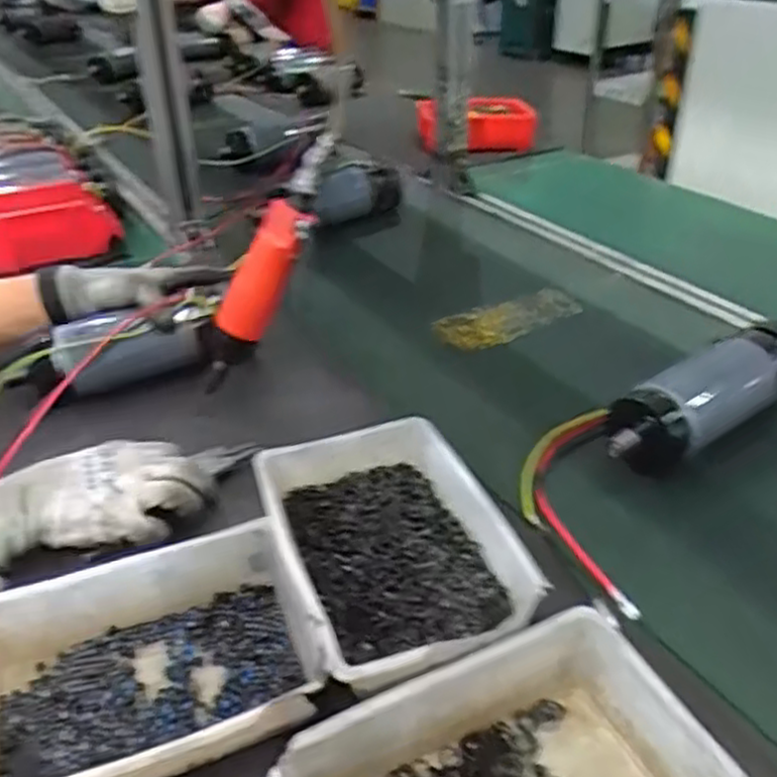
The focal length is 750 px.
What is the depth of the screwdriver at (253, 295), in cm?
65.0
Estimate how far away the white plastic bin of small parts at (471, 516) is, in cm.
51.7
